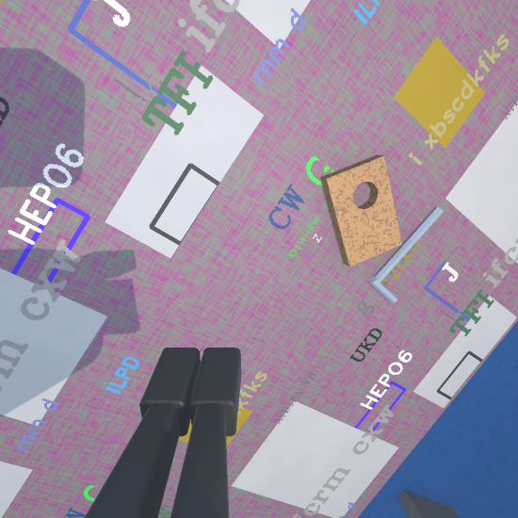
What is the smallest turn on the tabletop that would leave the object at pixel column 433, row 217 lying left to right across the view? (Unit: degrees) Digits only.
48
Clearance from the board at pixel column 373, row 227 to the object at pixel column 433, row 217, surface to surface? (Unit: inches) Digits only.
0.3
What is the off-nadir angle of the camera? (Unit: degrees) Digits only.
23
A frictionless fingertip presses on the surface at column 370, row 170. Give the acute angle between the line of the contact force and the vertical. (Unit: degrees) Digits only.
0
